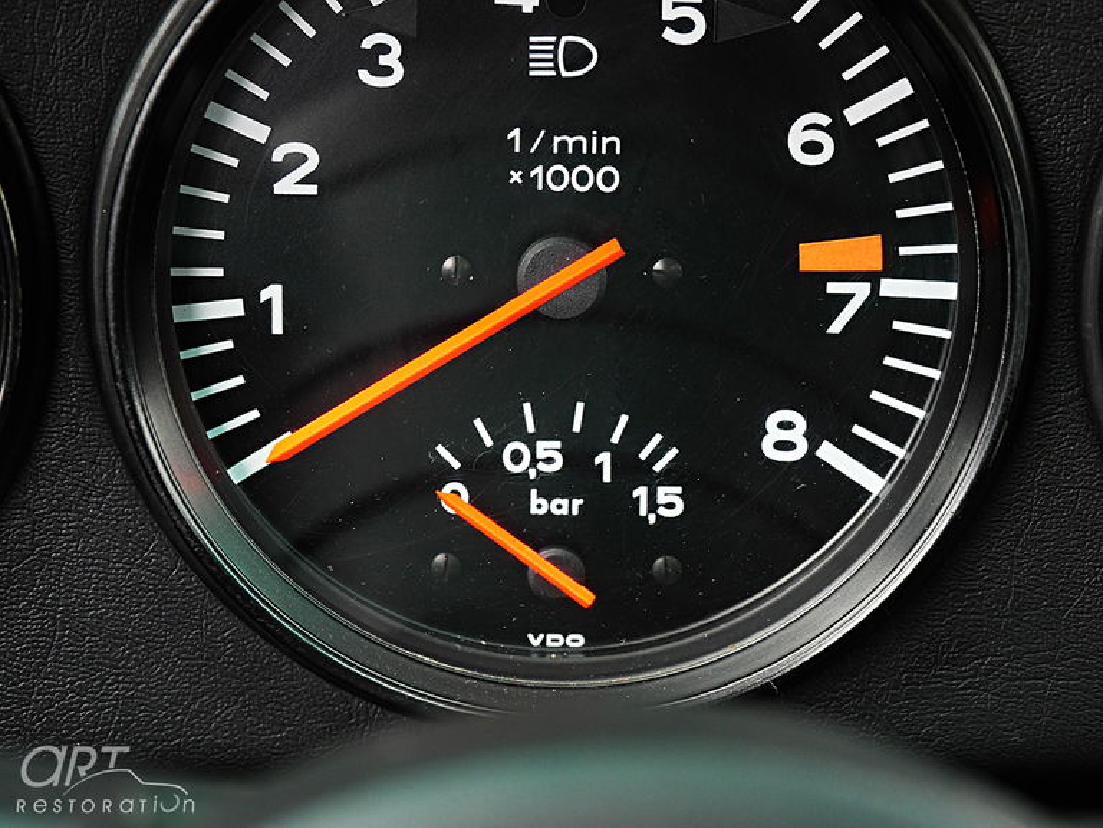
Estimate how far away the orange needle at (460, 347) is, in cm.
42.1
